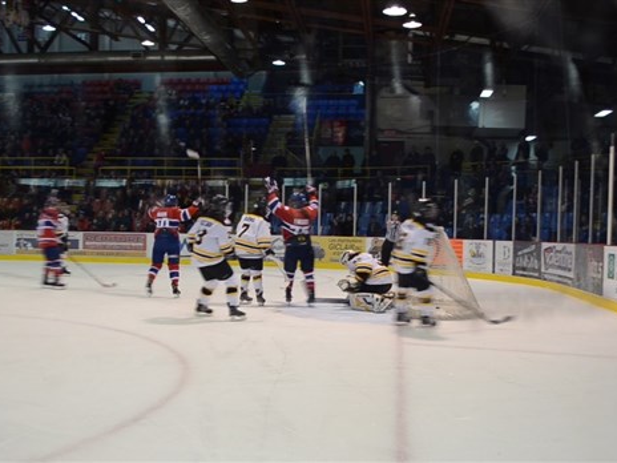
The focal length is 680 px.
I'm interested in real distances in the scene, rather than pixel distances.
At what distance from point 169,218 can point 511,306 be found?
454 centimetres

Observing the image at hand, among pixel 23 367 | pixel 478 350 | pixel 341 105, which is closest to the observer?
pixel 23 367

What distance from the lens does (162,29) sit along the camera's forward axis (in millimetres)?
15644

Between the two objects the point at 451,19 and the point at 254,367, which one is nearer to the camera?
the point at 254,367

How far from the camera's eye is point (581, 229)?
29.7ft

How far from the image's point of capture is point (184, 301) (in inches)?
335

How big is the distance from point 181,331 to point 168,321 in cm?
75

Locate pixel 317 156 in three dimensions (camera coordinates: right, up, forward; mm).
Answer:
(197, 1728, 15712)

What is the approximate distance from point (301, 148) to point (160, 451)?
1379cm

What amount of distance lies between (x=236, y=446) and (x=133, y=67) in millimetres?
18153

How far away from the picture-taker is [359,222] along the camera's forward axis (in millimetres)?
14028

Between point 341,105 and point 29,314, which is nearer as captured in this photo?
point 29,314

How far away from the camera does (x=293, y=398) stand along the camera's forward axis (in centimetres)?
368

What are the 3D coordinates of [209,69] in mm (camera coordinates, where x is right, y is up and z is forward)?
(-2838, 4626, 19486)

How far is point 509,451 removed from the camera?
9.16 feet

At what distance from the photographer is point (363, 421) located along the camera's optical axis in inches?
127

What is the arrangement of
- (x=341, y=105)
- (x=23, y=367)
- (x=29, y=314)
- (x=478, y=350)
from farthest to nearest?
(x=341, y=105) → (x=29, y=314) → (x=478, y=350) → (x=23, y=367)

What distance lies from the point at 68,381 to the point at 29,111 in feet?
59.2

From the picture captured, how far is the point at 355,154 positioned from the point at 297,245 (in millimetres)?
6694

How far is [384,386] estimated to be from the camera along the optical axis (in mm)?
4019

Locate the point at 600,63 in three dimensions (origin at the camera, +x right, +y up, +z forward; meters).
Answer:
(0.71, 0.41, 1.69)

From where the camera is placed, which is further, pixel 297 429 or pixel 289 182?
pixel 289 182

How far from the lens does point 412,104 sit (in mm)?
8847
